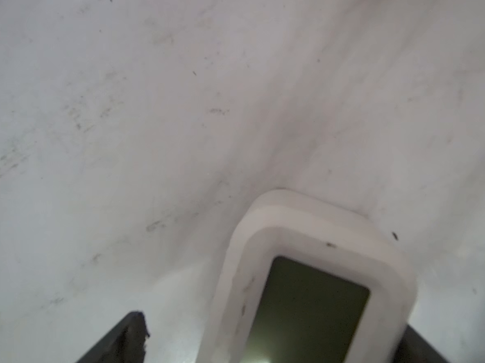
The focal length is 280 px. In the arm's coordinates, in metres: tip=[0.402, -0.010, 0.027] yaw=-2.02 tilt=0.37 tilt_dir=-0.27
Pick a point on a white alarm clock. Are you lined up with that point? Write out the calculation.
White alarm clock: at (309, 236)
Spot straight below the gripper: (262, 330)
Error right in the image ≈ 0.013 m
Error up in the image ≈ 0.037 m
Image right, in the arm's axes = (cos(yaw), sin(yaw)) = (cos(-2.02), sin(-2.02)) = (-0.434, -0.901)
Image up, in the arm's axes = (-sin(yaw), cos(yaw)) = (0.901, -0.434)
Move = error right × image right + error up × image up = 0.013 × (-0.434, -0.901) + 0.037 × (0.901, -0.434) = (0.028, -0.028) m
Goal = tip + move = (0.402, -0.010) + (0.028, -0.028) = (0.430, -0.038) m
Length of the move = √(0.028² + (-0.028)²) = 0.040 m
Lined up (within 0.02 m)? 0.040 ≥ 0.02, so no
